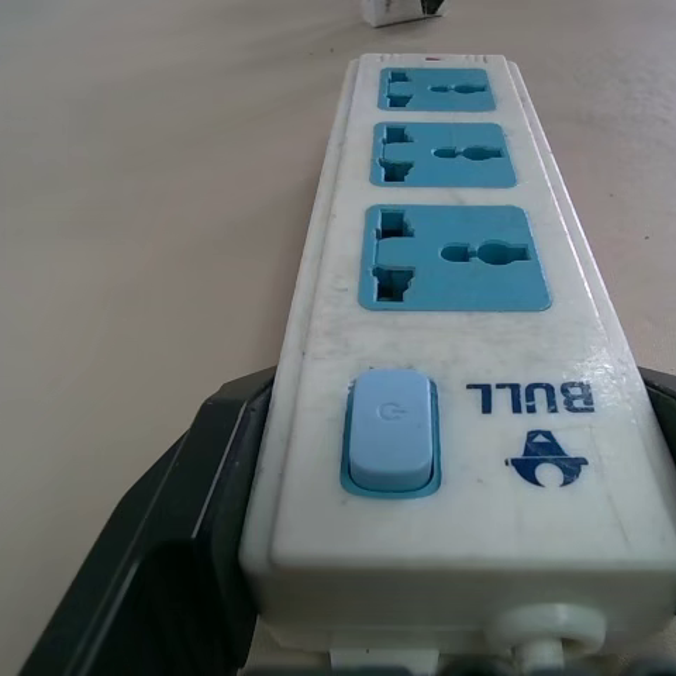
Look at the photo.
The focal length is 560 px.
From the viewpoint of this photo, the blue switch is 3 inches away.
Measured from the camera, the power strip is 3 inches away.
